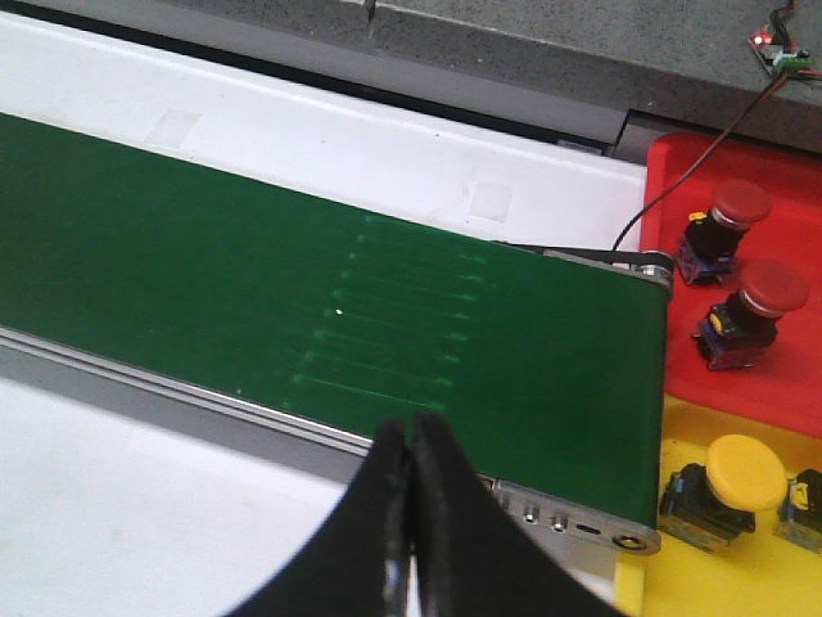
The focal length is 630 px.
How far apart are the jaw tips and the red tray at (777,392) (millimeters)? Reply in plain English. Right now, the red tray at (777,392) is 385mm from the gripper tips.
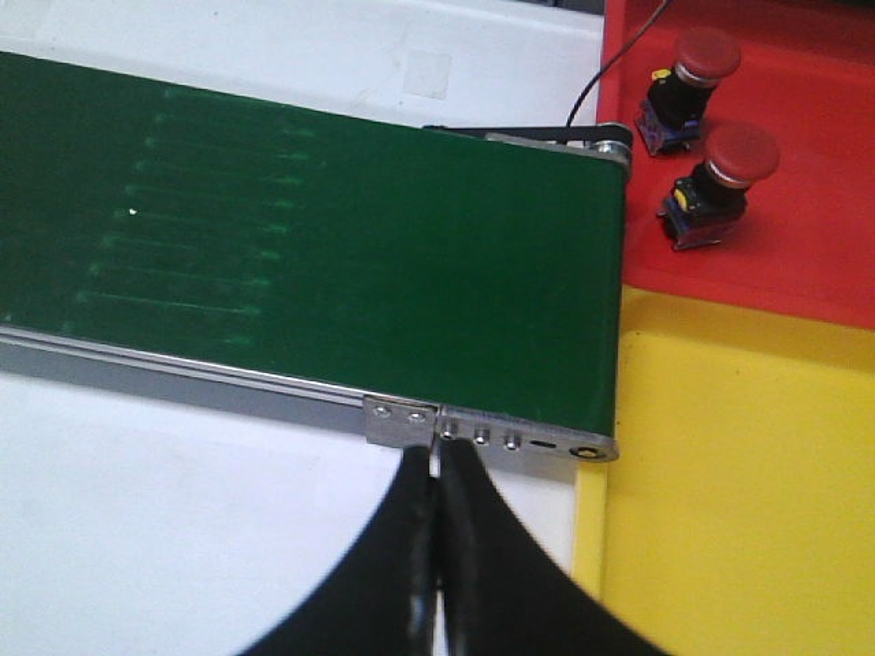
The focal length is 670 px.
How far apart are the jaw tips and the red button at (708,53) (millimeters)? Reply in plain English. Right now, the red button at (708,53) is 360mm from the gripper tips.
